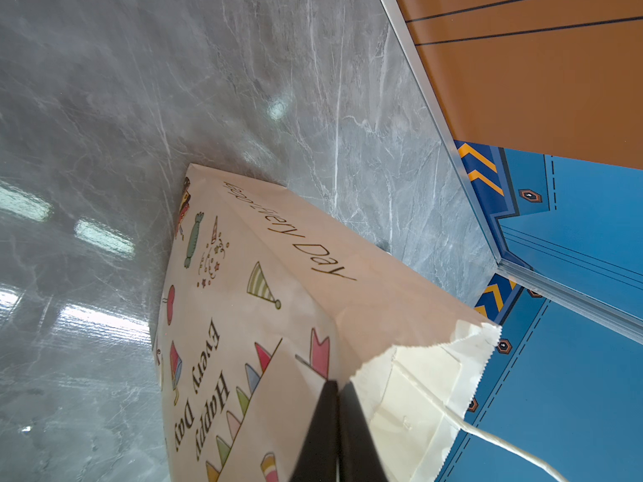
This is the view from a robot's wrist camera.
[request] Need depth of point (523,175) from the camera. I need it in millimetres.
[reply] Point (523,175) lies at roughly 501 millimetres from the camera.
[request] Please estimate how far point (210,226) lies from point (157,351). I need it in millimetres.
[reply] Taking depth into account, point (210,226) and point (157,351) are 211 millimetres apart.
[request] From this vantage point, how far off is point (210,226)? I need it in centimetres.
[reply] The camera sees point (210,226) at a depth of 20.8 centimetres.
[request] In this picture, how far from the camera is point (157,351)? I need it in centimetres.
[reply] The camera sees point (157,351) at a depth of 33.8 centimetres.
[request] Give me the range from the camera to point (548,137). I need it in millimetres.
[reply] Point (548,137) has a depth from the camera of 391 millimetres.
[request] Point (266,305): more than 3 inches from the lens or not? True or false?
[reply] true
